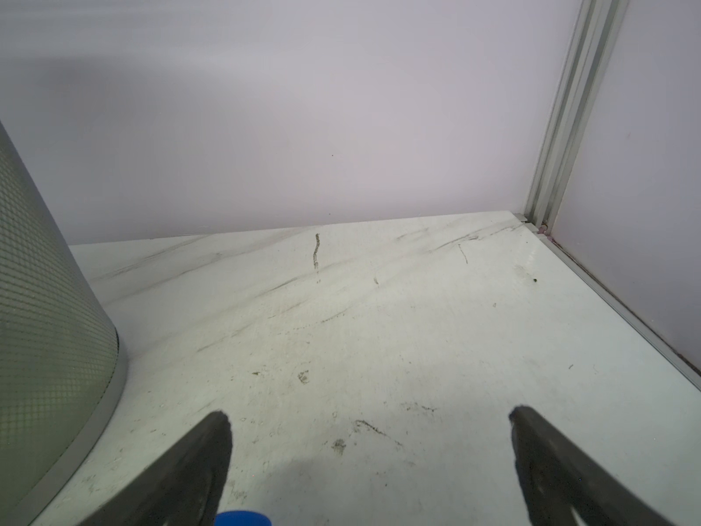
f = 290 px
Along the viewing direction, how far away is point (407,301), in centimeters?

Its depth is about 28.3 cm.

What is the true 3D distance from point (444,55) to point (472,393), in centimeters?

Just about 33.3 cm.

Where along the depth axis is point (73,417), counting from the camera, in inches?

About 7.6 in from the camera.

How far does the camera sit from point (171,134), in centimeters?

Roughly 35.7 cm from the viewpoint.

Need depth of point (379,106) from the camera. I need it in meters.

Close to 0.353 m.

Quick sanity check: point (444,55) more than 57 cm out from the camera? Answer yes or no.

No.

